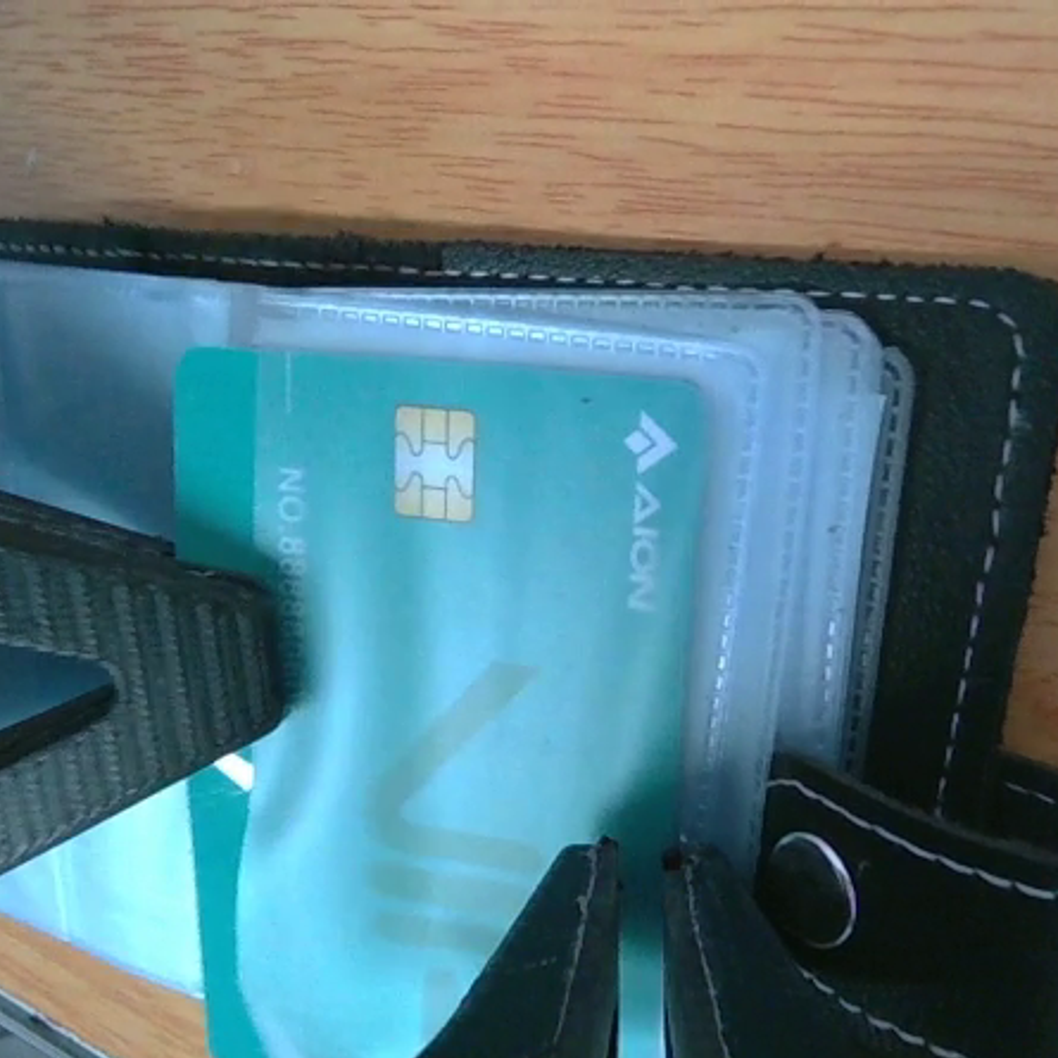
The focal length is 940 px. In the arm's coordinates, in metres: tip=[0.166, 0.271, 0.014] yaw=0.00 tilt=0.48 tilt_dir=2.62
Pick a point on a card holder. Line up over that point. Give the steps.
Card holder: at (1009, 845)
Where the gripper would land: (641, 895)
Error right in the picture ~ 0.034 m
Error up in the picture ~ 0.018 m
Picture right, in the arm's axes = (cos(yaw), sin(yaw)) = (cos(0.00), sin(0.00)) = (1.000, 0.000)
Picture up, in the arm's axes = (-sin(yaw), cos(yaw)) = (0.000, 1.000)
Move = error right * picture right + error up * picture up = 0.034 * (1.000, 0.000) + 0.018 * (0.000, 1.000) = (0.034, 0.018) m
New position = tip + move = (0.166, 0.271) + (0.034, 0.018) = (0.200, 0.289) m
Length of the move = sqrt(0.034**2 + 0.018**2) = 0.038 m
Lined up before moving (within 0.02 m)? 0.038 >= 0.02, so no
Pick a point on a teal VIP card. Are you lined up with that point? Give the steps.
Teal VIP card: at (469, 533)
Where the gripper would land: (641, 895)
Error right in the picture ~ -0.016 m
Error up in the picture ~ 0.037 m
Picture right, in the arm's axes = (cos(yaw), sin(yaw)) = (cos(0.00), sin(0.00)) = (1.000, 0.000)
Picture up, in the arm's axes = (-sin(yaw), cos(yaw)) = (0.000, 1.000)
Move = error right * picture right + error up * picture up = -0.016 * (1.000, 0.000) + 0.037 * (0.000, 1.000) = (-0.016, 0.037) m
New position = tip + move = (0.166, 0.271) + (-0.016, 0.037) = (0.150, 0.308) m
Length of the move = sqrt((-0.016)**2 + 0.037**2) = 0.040 m
Lined up (within 0.02 m)? 0.040 >= 0.02, so no
